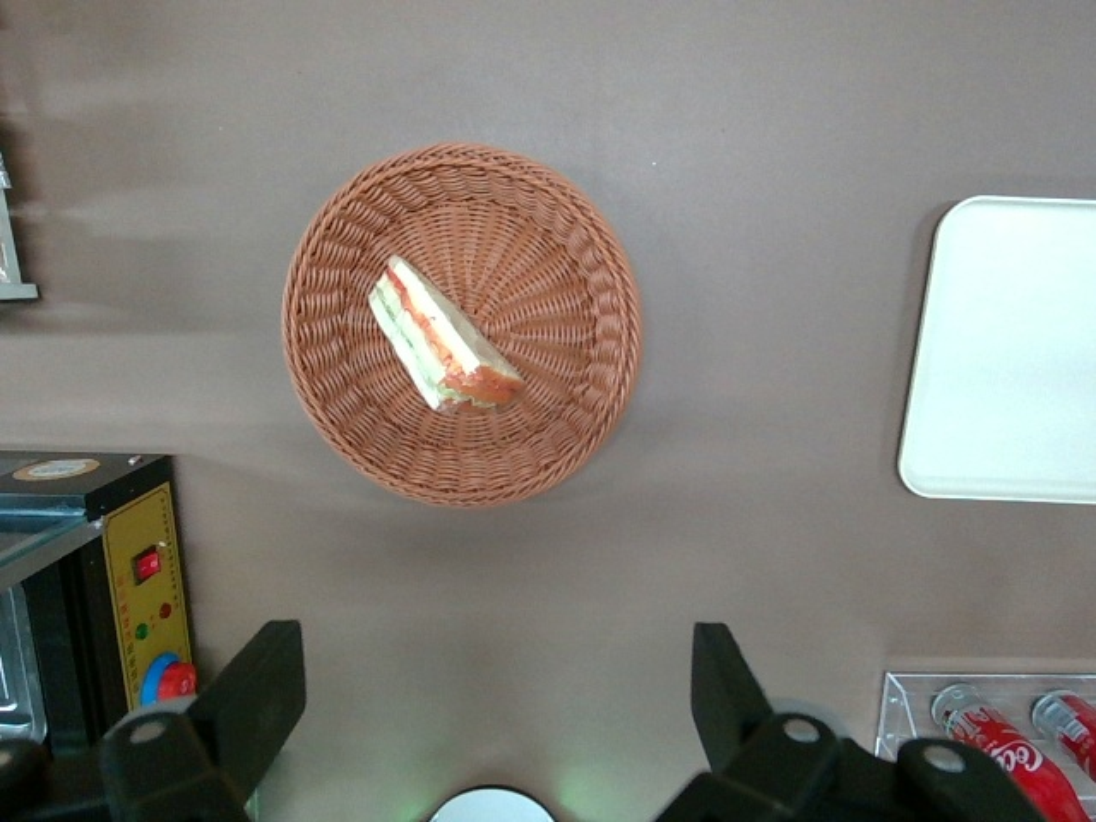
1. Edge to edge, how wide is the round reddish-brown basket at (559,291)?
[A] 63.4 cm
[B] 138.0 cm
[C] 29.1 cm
C
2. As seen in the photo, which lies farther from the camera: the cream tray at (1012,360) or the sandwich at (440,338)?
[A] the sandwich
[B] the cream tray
B
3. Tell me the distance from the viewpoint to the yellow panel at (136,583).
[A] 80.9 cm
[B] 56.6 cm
B
